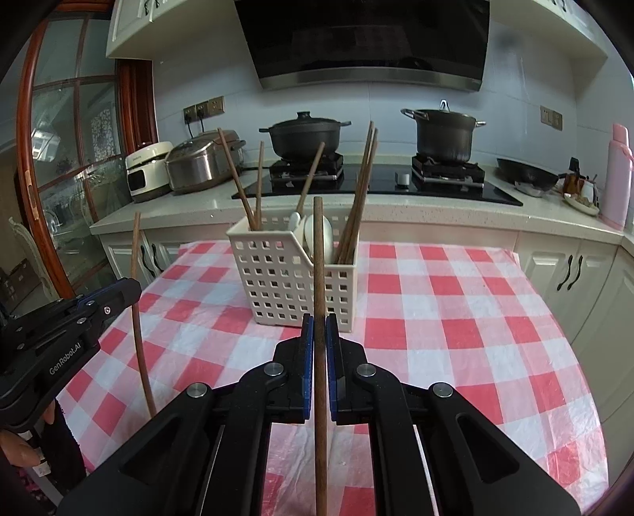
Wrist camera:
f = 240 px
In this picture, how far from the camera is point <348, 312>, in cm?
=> approximately 30 cm
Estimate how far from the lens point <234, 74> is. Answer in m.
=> approximately 0.86 m
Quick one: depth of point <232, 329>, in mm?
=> approximately 338 mm
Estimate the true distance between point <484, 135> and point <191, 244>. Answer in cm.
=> approximately 125 cm
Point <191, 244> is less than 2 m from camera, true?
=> yes
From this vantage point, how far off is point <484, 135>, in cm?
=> approximately 81 cm
